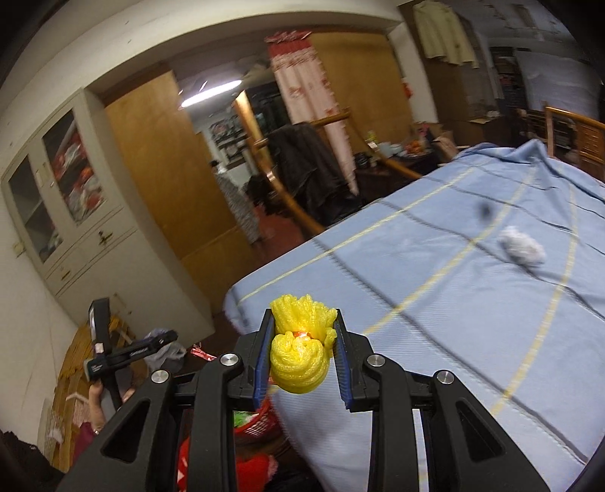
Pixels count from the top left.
> Estimate the extra distance from the camera to the point at 368,170 compared with the point at 134,248. (in millimetres) Digits only.
740
> Estimate the extra distance from the camera to the point at 174,283 compared with the point at 455,245. (in millimetres) Digits only.
932
> Estimate the extra distance from the camera to the point at 241,287 compared with the point at 473,406. (in millimetres) Digits only.
324
> How far is the point at 365,87 from where the picture was taken in millimetres? Digits only.
1680
